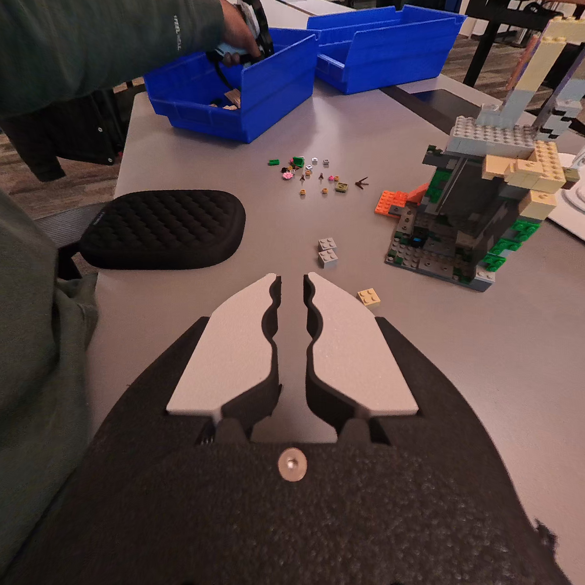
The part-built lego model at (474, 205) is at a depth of 11 in.
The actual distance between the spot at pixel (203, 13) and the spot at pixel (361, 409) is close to 22 in.
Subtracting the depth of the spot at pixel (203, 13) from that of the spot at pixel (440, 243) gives -4 in.
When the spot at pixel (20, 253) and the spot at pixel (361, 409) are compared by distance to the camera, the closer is the spot at pixel (361, 409).
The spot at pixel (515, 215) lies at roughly 8 in from the camera.
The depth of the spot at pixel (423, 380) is 3 in.
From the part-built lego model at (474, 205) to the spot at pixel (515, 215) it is 3 in.
